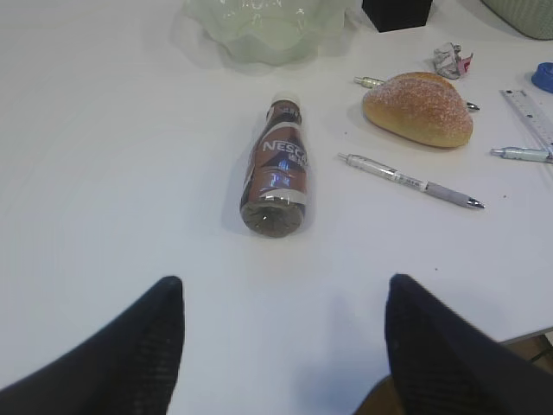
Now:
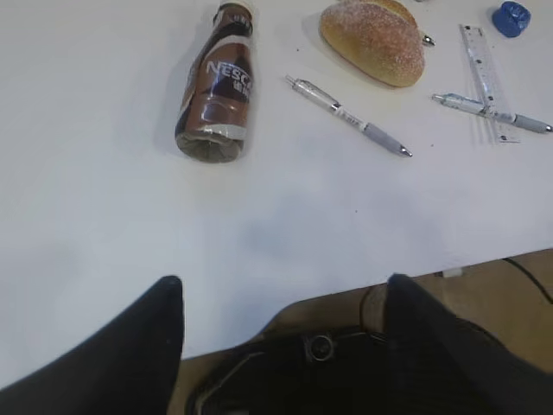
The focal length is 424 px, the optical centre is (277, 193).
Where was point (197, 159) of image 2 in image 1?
[263, 234]
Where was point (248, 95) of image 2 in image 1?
[303, 166]
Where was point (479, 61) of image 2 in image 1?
[530, 116]
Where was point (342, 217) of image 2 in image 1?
[422, 275]
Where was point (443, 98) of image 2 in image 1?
[502, 152]
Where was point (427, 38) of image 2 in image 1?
[471, 105]
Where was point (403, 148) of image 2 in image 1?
[473, 201]
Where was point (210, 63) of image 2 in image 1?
[266, 143]
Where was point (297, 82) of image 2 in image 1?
[350, 157]
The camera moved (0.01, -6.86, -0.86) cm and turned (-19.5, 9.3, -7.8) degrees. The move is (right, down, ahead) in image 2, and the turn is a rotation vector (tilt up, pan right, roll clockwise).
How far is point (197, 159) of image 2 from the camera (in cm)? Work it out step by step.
Match in image 1: (263, 234)
Lens distortion: small
With the camera's turn undone = (263, 234) rotated by (19.5, -9.3, 7.8) degrees = (196, 80)
Disparity in y = 80 − 159 = -79 px
Pixels from centre = 80 − 193 = -113 px
Depth = (focal length × move down − pixels from centre × move ahead) ÷ disparity = (424 × (-6.86) − (-113) × (-0.86)) ÷ (-79) = (-2908.64 − 97.18) ÷ (-79) = -3005.82 ÷ (-79) = 38.0 cm
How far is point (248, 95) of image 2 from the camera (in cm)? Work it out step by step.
Match in image 1: (303, 166)
Lens distortion: small
With the camera's turn undone = (303, 166) rotated by (19.5, -9.3, 7.8) degrees = (247, 11)
Disparity in y = 11 − 95 = -84 px
Pixels from centre = 11 − 193 = -182 px
Depth = (focal length × move down − pixels from centre × move ahead) ÷ disparity = (424 × (-6.86) − (-182) × (-0.86)) ÷ (-84) = (-2908.64 − 156.52) ÷ (-84) = -3065.16 ÷ (-84) = 36.5 cm
